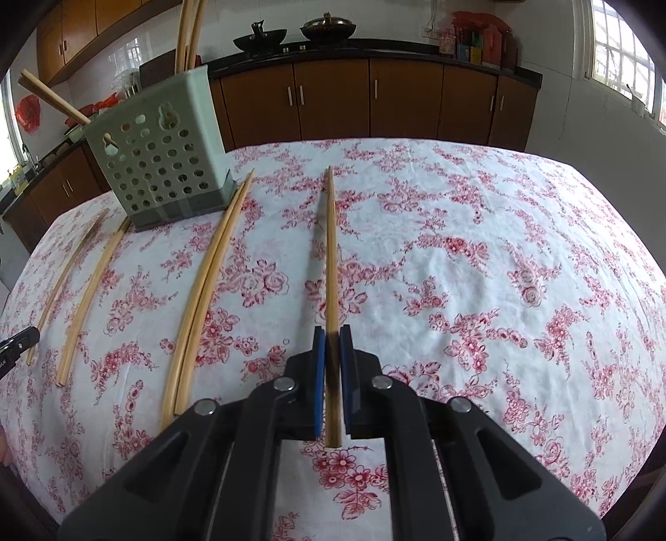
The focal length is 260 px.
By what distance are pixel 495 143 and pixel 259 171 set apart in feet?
5.573

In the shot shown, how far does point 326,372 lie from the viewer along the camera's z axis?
117 millimetres

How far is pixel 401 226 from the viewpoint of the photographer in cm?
20.6

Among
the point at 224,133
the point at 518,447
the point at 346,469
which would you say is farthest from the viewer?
the point at 224,133

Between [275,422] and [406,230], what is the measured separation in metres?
0.177

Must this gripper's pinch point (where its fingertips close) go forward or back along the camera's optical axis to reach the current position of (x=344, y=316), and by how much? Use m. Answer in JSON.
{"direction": "forward", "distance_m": 0.023}

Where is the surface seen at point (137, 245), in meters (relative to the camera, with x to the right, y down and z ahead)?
(-0.207, -0.028, 0.214)

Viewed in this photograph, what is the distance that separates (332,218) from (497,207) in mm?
176

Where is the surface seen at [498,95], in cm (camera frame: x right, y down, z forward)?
(100.3, -106.3, 101.7)

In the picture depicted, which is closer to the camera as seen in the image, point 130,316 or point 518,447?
point 518,447

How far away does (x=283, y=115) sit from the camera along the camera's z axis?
1147 millimetres

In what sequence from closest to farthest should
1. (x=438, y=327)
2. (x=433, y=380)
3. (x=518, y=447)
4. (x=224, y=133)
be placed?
(x=518, y=447)
(x=433, y=380)
(x=438, y=327)
(x=224, y=133)

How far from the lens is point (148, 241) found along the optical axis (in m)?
0.216

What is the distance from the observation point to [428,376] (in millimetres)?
123

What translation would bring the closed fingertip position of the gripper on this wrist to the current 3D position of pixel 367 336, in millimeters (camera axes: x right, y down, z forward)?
(19, 0, 14)

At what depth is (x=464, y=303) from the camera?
152 mm

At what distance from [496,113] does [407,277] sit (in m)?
1.674

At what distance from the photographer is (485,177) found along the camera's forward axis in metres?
0.267

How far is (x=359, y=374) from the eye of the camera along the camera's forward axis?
0.087 metres

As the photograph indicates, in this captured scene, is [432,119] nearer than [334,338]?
No

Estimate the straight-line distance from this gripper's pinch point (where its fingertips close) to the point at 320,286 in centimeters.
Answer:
4.8

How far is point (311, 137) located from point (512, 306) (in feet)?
4.514

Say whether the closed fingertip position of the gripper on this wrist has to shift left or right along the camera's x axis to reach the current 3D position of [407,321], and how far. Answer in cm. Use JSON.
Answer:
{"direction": "right", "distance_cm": 4.5}

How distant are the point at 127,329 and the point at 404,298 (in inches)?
8.18

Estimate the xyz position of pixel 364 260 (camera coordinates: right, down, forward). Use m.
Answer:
(0.023, -0.008, 0.182)

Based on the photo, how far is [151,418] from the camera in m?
0.108

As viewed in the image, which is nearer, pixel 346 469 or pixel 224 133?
pixel 346 469
